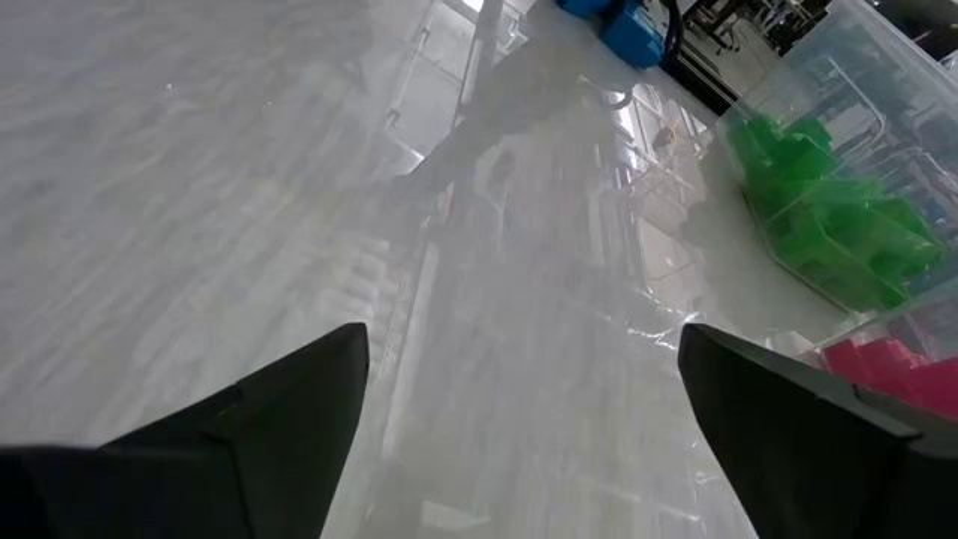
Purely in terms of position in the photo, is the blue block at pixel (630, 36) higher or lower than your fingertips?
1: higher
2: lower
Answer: 1: higher
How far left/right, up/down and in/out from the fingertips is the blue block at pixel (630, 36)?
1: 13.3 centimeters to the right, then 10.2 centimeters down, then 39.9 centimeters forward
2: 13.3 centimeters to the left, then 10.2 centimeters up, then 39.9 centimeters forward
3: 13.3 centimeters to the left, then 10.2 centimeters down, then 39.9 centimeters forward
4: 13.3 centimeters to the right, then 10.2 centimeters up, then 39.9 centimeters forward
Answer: 4: 13.3 centimeters to the right, then 10.2 centimeters up, then 39.9 centimeters forward
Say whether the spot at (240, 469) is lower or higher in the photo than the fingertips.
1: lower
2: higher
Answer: 1: lower
